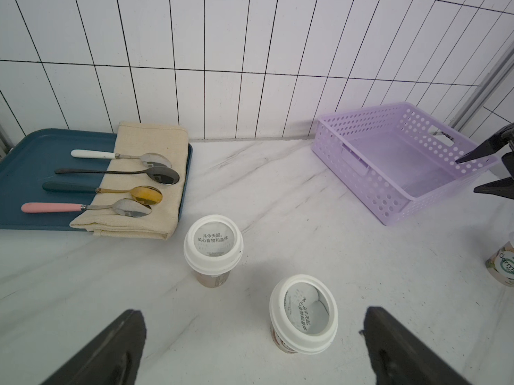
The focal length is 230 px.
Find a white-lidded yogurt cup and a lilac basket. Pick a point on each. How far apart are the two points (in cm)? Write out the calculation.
White-lidded yogurt cup: pixel (303, 306), depth ≈ 24.6 cm
Lilac basket: pixel (385, 148), depth ≈ 62.1 cm
Difference across the image ≈ 37.3 cm
Depth difference = 62.1 - 24.6 = 37.5 cm
Total distance = √(difference across the image² + depth difference²) = √(37.3² + 37.5²) = 52.9 cm
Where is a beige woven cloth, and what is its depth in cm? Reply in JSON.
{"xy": [162, 139], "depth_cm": 46.8}
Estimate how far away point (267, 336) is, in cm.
28.5
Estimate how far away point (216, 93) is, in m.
0.498
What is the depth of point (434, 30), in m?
0.545
